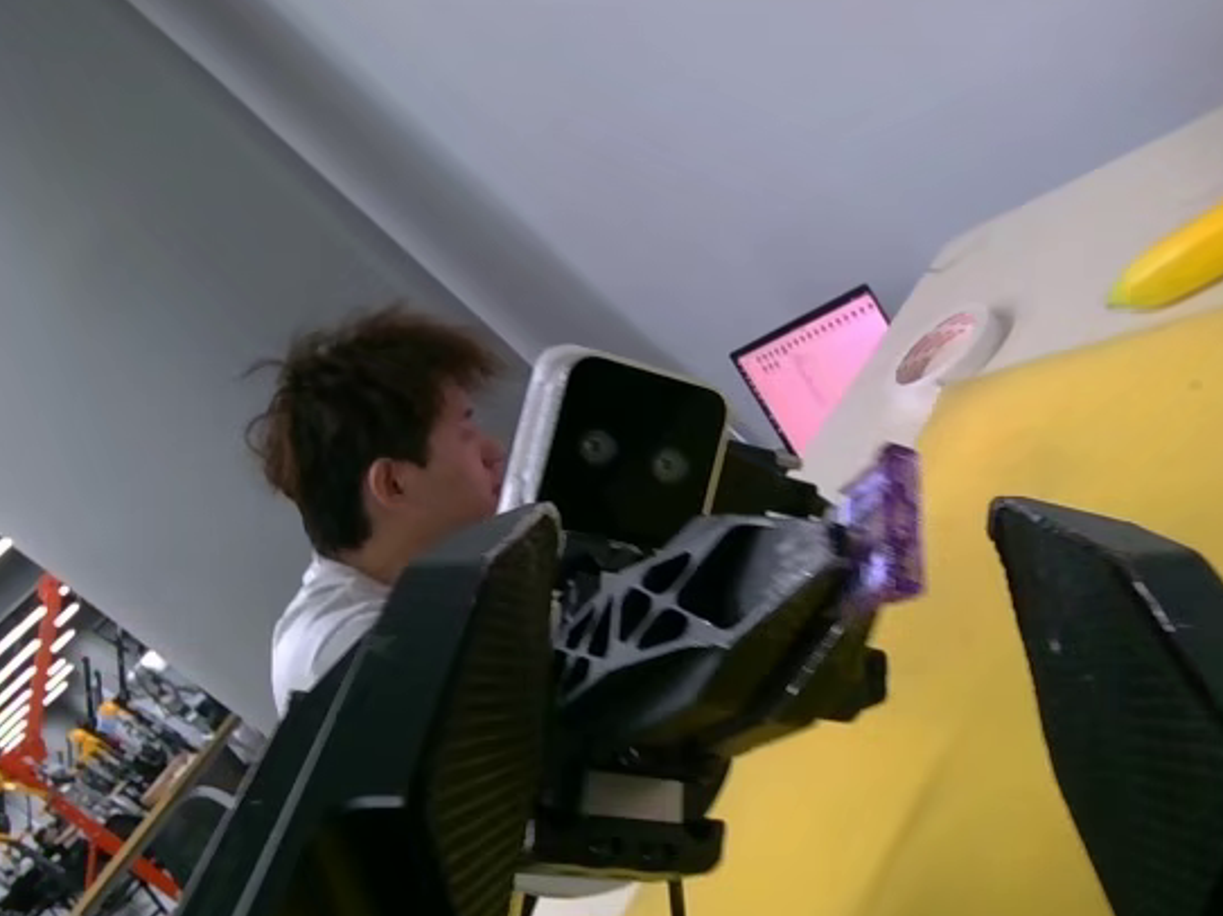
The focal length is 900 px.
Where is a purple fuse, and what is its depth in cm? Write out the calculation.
Pixel: (881, 513)
Edges: (878, 454), (884, 603)
Apparent size = √((884 − 878)² + (603 − 454)²) = 149 px
Physical size ≈ 1.6 cm
Distance = focal length × physical size ÷ apparent size = 900 × 1.6 ÷ 149 = 9.7 cm
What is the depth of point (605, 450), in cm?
20.3
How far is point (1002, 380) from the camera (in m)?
0.558
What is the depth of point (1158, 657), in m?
0.070
